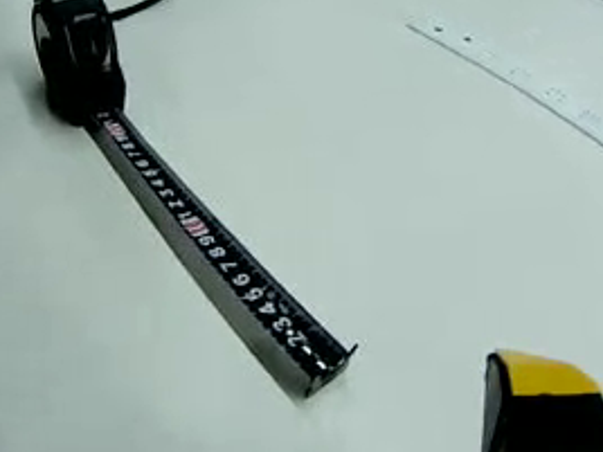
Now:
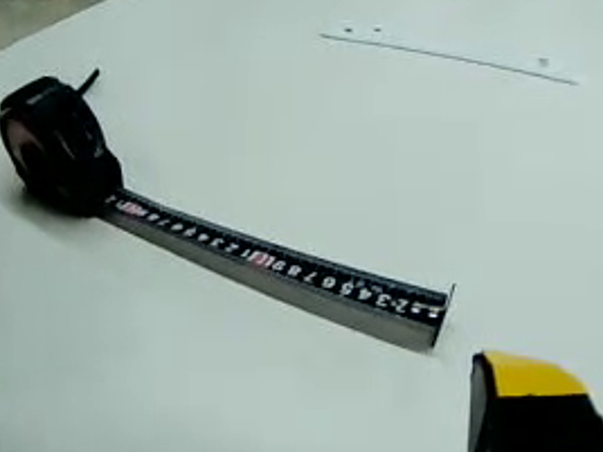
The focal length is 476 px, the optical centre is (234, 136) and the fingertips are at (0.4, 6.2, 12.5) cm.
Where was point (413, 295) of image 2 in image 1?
[314, 333]
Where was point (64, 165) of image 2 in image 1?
[64, 67]
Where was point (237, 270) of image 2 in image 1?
[169, 229]
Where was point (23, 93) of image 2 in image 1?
out of view
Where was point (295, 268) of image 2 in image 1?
[220, 250]
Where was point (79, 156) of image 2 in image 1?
[81, 63]
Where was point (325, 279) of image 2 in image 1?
[239, 275]
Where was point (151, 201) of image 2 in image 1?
[136, 130]
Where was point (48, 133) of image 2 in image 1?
[60, 34]
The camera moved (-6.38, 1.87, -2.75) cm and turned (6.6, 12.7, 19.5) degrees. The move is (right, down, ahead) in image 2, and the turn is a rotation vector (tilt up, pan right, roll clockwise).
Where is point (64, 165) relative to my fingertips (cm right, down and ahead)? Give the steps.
In image 1: (64, 67)
Lens distortion: small
Corrected for the turn = (64, 67) rotated by (-6.6, -12.7, -19.5) degrees = (-71, 203)
Parallax in x = -71 − 64 = -135 px
Pixels from centre = -71 − 234 = -305 px
Depth = (focal length × move right − pixels from centre × move ahead) / parallax = (476 × (-6.38) − (-305) × (-2.75)) / (-135) = (-3036.88 − 838.75) / (-135) = -3875.63 / (-135) = 28.7 cm
Right of the camera ≈ -10.7 cm
Down from the camera ≈ 1.8 cm
Offset = (right, down, depth) − fingertips = (-10.7, 1.8, 28.7) − (0.4, 6.2, 12.5) = (-11.1, -4.4, 16.2) cm
If I closed now, would that point be between the fingertips? no
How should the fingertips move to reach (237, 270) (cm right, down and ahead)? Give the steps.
In image 1: (169, 229)
Lens distortion: small
Corrected for the turn = (169, 229) rotated by (-6.6, -12.7, -19.5) degrees = (103, 330)
Parallax in x = 103 − 237 = -134 px
Pixels from centre = 103 − 234 = -131 px
Depth = (focal length × move right − pixels from centre × move ahead) / parallax = (476 × (-6.38) − (-131) × (-2.75)) / (-134) = (-3036.88 − 360.25) / (-134) = -3397.13 / (-134) = 25.4 cm
Right of the camera ≈ 0.2 cm
Down from the camera ≈ 7.4 cm
Offset = (right, down, depth) − fingertips = (0.2, 7.4, 25.4) − (0.4, 6.2, 12.5) = (-0.2, 1.2, 12.9) cm
If I closed now, would that point be between the fingertips? no
